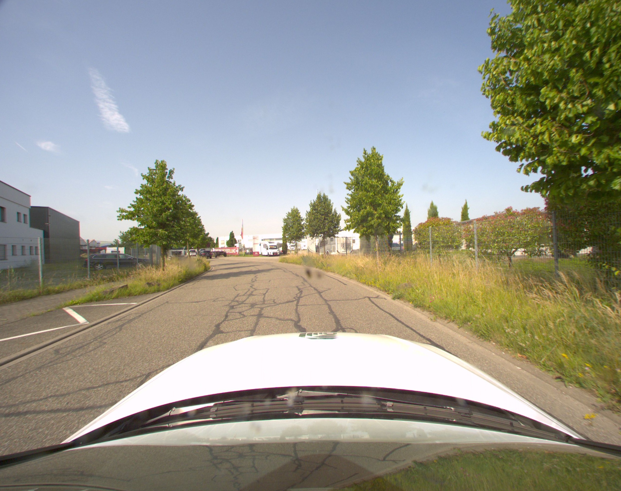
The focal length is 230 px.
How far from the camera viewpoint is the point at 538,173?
3.06 metres

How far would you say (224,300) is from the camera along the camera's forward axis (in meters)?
6.75

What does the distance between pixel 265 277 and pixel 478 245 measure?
9.16 metres

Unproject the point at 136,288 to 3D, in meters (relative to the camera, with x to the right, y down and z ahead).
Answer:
(-6.47, 1.60, 8.43)

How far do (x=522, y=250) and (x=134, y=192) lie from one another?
53.3 ft

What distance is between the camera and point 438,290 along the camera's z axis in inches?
221

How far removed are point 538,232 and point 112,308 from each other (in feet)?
42.5

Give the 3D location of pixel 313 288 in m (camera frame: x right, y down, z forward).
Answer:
(-0.05, 1.52, 8.13)

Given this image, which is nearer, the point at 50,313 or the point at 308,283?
the point at 50,313

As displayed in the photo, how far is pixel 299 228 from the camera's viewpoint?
79.8 ft

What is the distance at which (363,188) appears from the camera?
410 inches

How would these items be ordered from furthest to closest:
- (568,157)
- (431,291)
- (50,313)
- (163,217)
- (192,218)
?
1. (192,218)
2. (163,217)
3. (50,313)
4. (431,291)
5. (568,157)

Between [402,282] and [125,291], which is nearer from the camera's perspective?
[402,282]

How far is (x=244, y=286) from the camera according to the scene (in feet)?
29.4

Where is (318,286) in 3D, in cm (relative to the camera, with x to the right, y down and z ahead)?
(11, 151, 830)

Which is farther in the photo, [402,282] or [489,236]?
[489,236]

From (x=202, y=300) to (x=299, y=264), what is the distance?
43.3ft

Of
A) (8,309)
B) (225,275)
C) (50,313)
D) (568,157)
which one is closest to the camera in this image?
(568,157)

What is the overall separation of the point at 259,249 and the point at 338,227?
30.3m

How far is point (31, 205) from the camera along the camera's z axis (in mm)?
29920

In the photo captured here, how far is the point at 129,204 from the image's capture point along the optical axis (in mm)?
10512

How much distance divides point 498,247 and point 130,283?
13414mm

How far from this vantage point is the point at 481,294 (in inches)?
187
